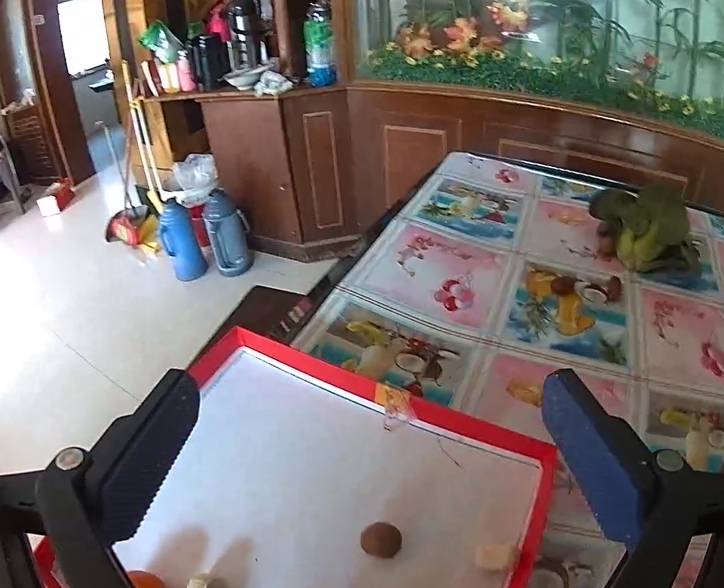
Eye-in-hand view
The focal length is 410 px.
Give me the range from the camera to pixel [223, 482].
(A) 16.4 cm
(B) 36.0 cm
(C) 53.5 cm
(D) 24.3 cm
D

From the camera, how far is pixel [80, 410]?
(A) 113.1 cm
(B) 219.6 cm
A

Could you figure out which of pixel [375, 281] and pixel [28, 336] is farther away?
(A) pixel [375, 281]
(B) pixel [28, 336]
B

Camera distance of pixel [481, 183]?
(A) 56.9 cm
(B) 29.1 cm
A

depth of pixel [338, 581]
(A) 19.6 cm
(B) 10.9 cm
A

